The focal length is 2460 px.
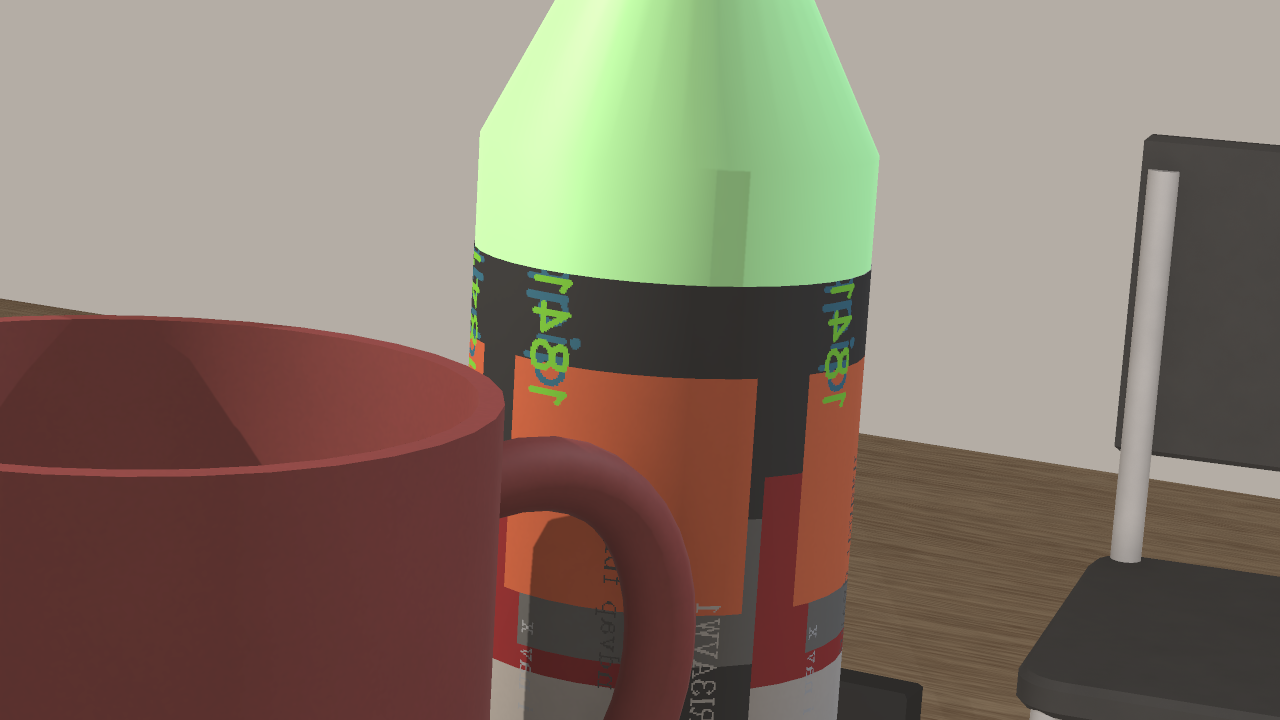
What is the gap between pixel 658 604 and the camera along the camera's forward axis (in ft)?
1.094

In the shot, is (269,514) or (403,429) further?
(403,429)

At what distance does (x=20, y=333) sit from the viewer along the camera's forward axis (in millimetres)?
329

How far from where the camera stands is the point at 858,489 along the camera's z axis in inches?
172.67

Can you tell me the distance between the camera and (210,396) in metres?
0.336

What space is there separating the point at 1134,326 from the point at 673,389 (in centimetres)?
193.3

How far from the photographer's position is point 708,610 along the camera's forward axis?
0.346 m

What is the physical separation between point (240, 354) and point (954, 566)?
3644 mm

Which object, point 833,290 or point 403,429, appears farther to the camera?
point 833,290

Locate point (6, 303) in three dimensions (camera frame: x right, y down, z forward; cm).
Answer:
(-146.0, -13.0, 566.3)

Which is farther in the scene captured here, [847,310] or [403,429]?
[847,310]

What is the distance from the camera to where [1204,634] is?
2043 mm

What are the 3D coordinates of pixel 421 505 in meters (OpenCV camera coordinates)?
(-0.024, 0.016, 0.271)

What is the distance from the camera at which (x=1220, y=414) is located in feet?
7.264

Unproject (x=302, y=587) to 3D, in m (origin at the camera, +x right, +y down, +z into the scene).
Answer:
(-0.036, 0.024, 0.260)

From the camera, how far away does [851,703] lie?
7.675 feet

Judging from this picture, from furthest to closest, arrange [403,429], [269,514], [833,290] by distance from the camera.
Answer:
[833,290], [403,429], [269,514]

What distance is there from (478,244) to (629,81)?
0.120 ft

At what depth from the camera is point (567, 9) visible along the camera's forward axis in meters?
0.348

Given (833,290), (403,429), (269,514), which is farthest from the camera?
(833,290)

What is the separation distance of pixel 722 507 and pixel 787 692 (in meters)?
0.032

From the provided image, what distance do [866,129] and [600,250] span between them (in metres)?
0.046

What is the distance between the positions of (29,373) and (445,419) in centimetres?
5.9
